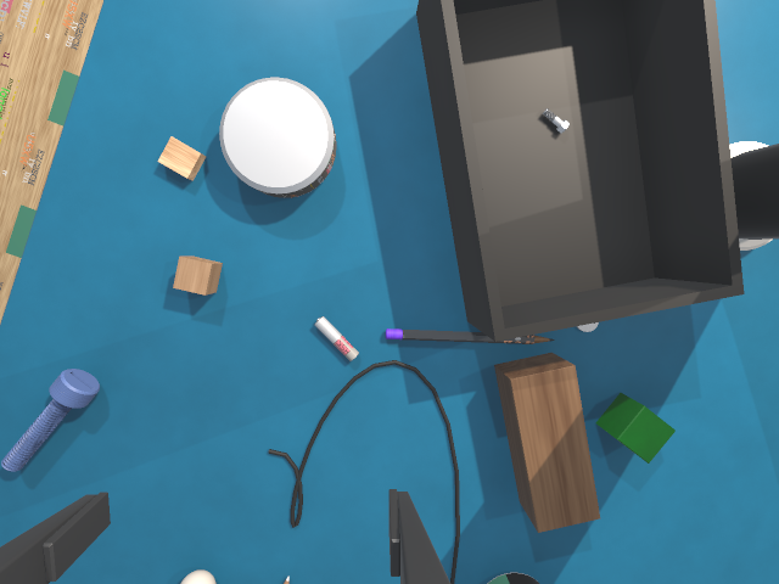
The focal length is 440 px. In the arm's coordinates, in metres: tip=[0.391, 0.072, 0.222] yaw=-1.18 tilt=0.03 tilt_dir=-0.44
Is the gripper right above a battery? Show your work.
Battery: at (336, 338)
Where the gripper would land: (330, 333)
Error right in the image ≈ 0.006 m
Error up in the image ≈ -0.005 m
Image right, in the arm's axes = (cos(yaw), sin(yaw)) = (cos(-1.18), sin(-1.18)) = (0.381, -0.925)
Image up, in the arm's axes = (-sin(yaw), cos(yaw)) = (0.925, 0.381)
Move = error right × image right + error up × image up = 0.006 × (0.381, -0.925) + (-0.005) × (0.925, 0.381) = (-0.002, -0.007) m
Goal = tip + move = (0.391, 0.072) + (-0.002, -0.007) = (0.389, 0.065) m
Length of the move = √((-0.002)² + (-0.007)²) = 0.007 m
Lined up (within 0.02 m)? 0.007 < 0.02, so yes
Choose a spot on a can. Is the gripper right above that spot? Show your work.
Can: at (278, 138)
Where the gripper would land: (330, 333)
Error right in the image ≈ -0.034 m
Error up in the image ≈ 0.153 m
Image right, in the arm's axes = (cos(yaw), sin(yaw)) = (cos(-1.18), sin(-1.18)) = (0.381, -0.925)
Image up, in the arm's axes = (-sin(yaw), cos(yaw)) = (0.925, 0.381)
Move = error right × image right + error up × image up = -0.034 × (0.381, -0.925) + 0.153 × (0.925, 0.381) = (0.129, 0.090) m
Goal = tip + move = (0.391, 0.072) + (0.129, 0.090) = (0.520, 0.162) m
Length of the move = √(0.129² + 0.090²) = 0.157 m
Lined up (within 0.02 m)? 0.157 ≥ 0.02, so no
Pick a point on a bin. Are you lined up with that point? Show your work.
Bin: at (593, 183)
Where the gripper would land: (330, 333)
Error right in the image ≈ 0.223 m
Error up in the image ≈ 0.127 m
Image right, in the arm's axes = (cos(yaw), sin(yaw)) = (cos(-1.18), sin(-1.18)) = (0.381, -0.925)
Image up, in the arm's axes = (-sin(yaw), cos(yaw)) = (0.925, 0.381)
Move = error right × image right + error up × image up = 0.223 × (0.381, -0.925) + 0.127 × (0.925, 0.381) = (0.202, -0.158) m
Goal = tip + move = (0.391, 0.072) + (0.202, -0.158) = (0.593, -0.086) m
Length of the move = √(0.202² + (-0.158)²) = 0.256 m
Lined up (within 0.02 m)? 0.256 ≥ 0.02, so no
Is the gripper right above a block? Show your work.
Block: at (197, 275)
Where the gripper would land: (330, 333)
Error right in the image ≈ -0.101 m
Error up in the image ≈ 0.049 m
Image right, in the arm's axes = (cos(yaw), sin(yaw)) = (cos(-1.18), sin(-1.18)) = (0.381, -0.925)
Image up, in the arm's axes = (-sin(yaw), cos(yaw)) = (0.925, 0.381)
Move = error right × image right + error up × image up = -0.101 × (0.381, -0.925) + 0.049 × (0.925, 0.381) = (0.007, 0.112) m
Goal = tip + move = (0.391, 0.072) + (0.007, 0.112) = (0.398, 0.184) m
Length of the move = √(0.007² + 0.112²) = 0.112 m
Lined up (within 0.02 m)? 0.112 ≥ 0.02, so no
